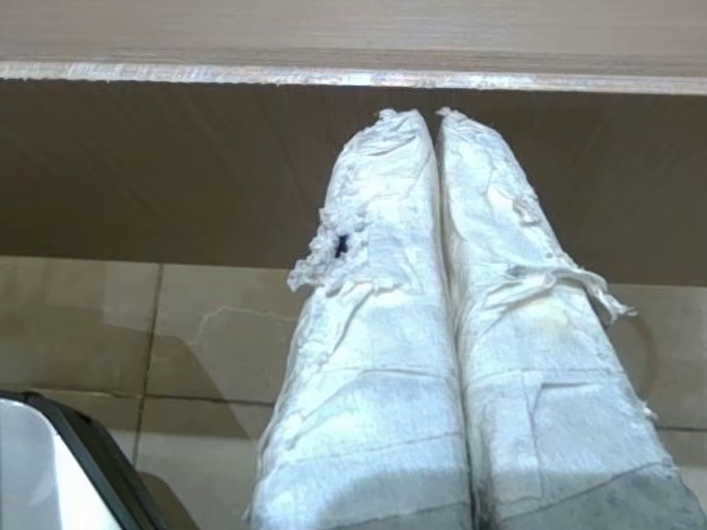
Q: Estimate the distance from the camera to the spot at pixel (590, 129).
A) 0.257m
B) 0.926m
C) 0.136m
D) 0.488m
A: A) 0.257m
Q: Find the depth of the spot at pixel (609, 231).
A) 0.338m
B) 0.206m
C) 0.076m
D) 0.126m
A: A) 0.338m
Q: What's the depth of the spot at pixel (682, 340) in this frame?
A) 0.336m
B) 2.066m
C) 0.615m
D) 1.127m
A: C) 0.615m
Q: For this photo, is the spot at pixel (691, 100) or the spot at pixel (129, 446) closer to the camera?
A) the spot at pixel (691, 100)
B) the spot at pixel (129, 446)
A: A) the spot at pixel (691, 100)
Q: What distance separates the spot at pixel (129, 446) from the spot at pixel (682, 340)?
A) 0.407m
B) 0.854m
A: A) 0.407m
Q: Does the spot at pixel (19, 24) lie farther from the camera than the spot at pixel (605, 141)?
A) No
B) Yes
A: B) Yes
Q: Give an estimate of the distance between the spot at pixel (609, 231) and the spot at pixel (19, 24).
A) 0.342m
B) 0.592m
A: A) 0.342m
